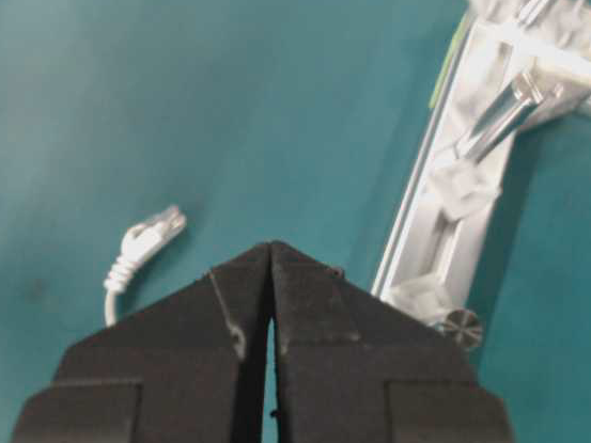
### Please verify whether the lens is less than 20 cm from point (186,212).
no

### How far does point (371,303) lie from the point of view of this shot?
10.4 cm

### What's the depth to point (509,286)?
28.8 cm

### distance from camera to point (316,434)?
7.0 cm

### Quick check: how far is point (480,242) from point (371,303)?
16.3 cm

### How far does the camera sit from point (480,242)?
25.7 cm

